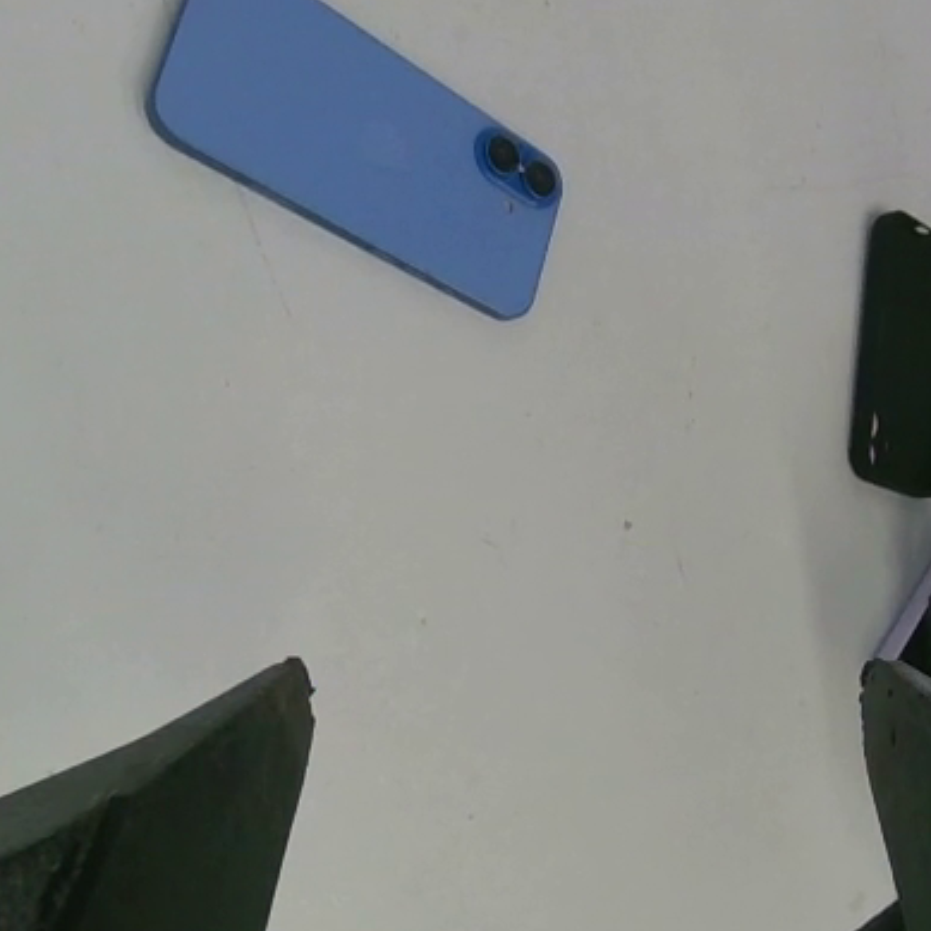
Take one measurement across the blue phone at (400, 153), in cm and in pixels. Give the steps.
Real span ≈ 14.4 cm
Endpoints: (174, 35), (551, 233)
Span in pixels = √((551 − 174)² + (233 − 35)²) = 426 px
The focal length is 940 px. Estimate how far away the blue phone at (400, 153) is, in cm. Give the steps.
Distance = focal length × real span ÷ span in pixels = 940 × 14.4 ÷ 426 = 31.8 cm
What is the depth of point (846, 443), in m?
0.498
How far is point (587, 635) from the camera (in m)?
0.392
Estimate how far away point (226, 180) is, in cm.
30.1
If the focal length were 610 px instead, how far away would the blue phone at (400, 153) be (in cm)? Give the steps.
Distance = focal length × real span ÷ span in pixels = 610 × 14.4 ÷ 426 = 20.6 cm
